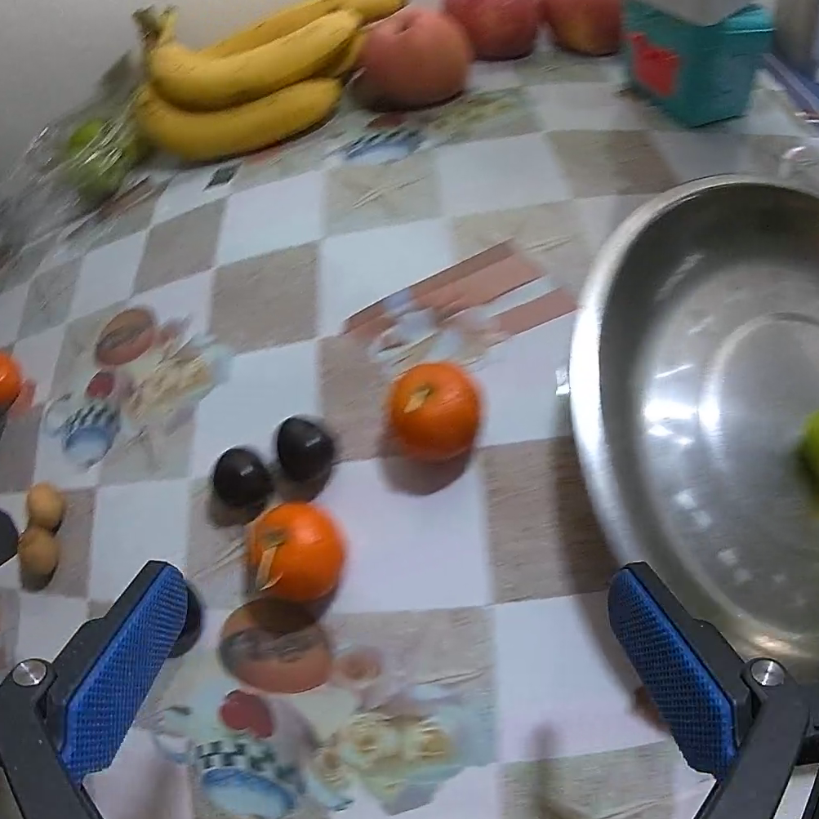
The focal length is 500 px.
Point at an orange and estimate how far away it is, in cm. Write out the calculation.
Location: (434, 408)
Edge pixels: (428, 362), (439, 460)
Size in the image = √((439 − 428)² + (460 − 362)²) = 99 px
Physical size ≈ 3.6 cm
Depth = focal length × physical size / size in the image = 500 × 3.6 / 99 = 18.2 cm
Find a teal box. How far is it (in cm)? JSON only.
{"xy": [697, 73], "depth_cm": 19.3}
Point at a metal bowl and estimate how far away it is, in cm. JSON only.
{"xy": [743, 304], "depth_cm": 18.5}
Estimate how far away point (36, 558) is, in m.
0.207
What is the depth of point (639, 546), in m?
0.139
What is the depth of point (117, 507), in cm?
22.8
